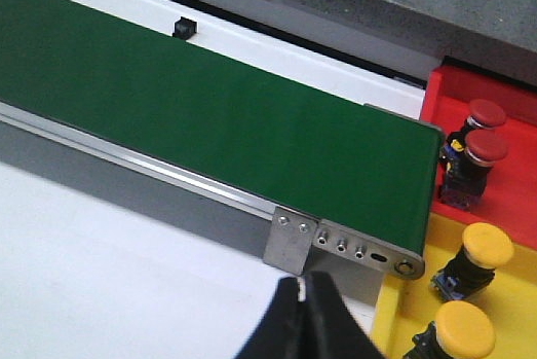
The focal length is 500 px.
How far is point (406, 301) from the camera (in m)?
0.41
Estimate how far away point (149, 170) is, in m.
0.38
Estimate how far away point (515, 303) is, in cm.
42.4
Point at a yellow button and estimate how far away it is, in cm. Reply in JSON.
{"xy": [464, 329], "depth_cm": 31.0}
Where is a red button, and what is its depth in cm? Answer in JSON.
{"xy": [487, 113], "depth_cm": 47.8}
